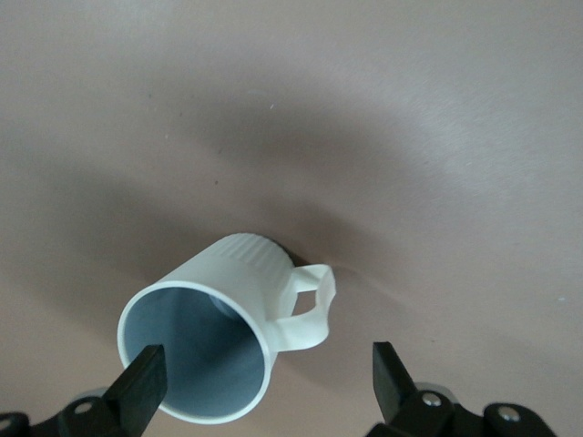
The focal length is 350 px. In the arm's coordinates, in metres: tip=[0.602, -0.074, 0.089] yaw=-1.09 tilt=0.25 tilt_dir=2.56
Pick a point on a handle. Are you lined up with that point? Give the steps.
Handle: pixel (302, 331)
Going straight down, the gripper lands at: (274, 339)
Gap right in the image ≈ 0.013 m
Gap up in the image ≈ 0.004 m
Image right, in the arm's axes = (cos(yaw), sin(yaw)) = (cos(-1.09), sin(-1.09)) = (0.462, -0.887)
Image up, in the arm's axes = (-sin(yaw), cos(yaw)) = (0.887, 0.462)
Move = gap right · image right + gap up · image up = 0.013 · (0.462, -0.887) + 0.004 · (0.887, 0.462) = (0.010, -0.010) m
New position = tip + move = (0.602, -0.074) + (0.010, -0.010) = (0.612, -0.084) m
Distance to move = √(0.010² + (-0.010)²) = 0.014 m
Lined up (within 0.02 m)? 0.014 < 0.02, so yes
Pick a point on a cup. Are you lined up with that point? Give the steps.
Cup: pixel (221, 319)
Going straight down, the gripper lands at: (274, 339)
Gap right in the image ≈ -0.060 m
Gap up in the image ≈ -0.035 m, after correcting for the viewing angle (in raw pixels, the point is above the landing spot)
Image right, in the arm's axes = (cos(yaw), sin(yaw)) = (cos(-1.09), sin(-1.09)) = (0.462, -0.887)
Image up, in the arm's axes = (-sin(yaw), cos(yaw)) = (0.887, 0.462)
Move = gap right · image right + gap up · image up = -0.060 · (0.462, -0.887) + (-0.035) · (0.887, 0.462) = (-0.059, 0.037) m
New position = tip + move = (0.602, -0.074) + (-0.059, 0.037) = (0.543, -0.037) m
Distance to move = √((-0.059)² + 0.037²) = 0.070 m
Lined up (within 0.02 m)? 0.070 ≥ 0.02, so no
